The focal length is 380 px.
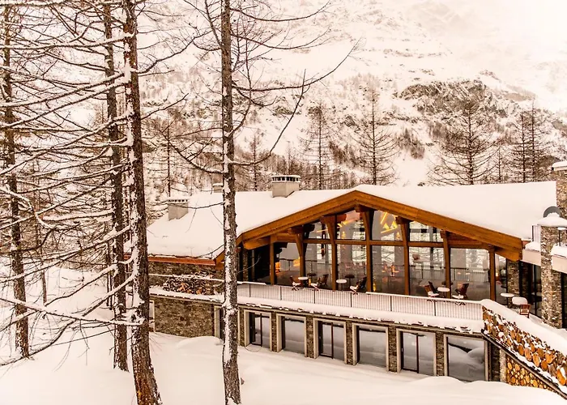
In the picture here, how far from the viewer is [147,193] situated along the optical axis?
3309 cm

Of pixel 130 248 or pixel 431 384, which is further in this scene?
pixel 431 384

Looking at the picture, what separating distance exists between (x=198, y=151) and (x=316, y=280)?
1065cm

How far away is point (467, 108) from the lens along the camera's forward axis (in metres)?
33.3

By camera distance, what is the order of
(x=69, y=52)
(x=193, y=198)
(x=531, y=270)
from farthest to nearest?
(x=193, y=198)
(x=531, y=270)
(x=69, y=52)

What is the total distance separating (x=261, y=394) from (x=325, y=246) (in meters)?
8.18

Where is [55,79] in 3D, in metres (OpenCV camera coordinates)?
(-4.40, -2.37, 7.32)

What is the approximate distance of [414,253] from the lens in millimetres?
15203

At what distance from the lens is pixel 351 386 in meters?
10.4

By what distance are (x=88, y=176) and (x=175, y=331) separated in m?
12.2

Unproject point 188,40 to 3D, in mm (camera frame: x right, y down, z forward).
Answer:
(-1771, -3007, 7055)

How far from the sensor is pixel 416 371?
13.1 metres

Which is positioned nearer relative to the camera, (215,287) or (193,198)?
(215,287)

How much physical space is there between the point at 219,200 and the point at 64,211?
10.2 metres

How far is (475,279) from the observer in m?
14.3

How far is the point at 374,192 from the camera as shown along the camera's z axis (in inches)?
547

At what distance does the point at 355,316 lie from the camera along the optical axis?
1324 centimetres

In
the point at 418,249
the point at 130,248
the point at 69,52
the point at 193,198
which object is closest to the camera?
the point at 130,248

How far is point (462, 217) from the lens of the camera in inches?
496

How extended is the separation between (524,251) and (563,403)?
210 inches

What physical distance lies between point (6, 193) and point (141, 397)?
4005 mm

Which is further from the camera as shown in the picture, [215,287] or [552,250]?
[215,287]

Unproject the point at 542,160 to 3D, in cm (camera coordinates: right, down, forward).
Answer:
(2140, -345, 3134)
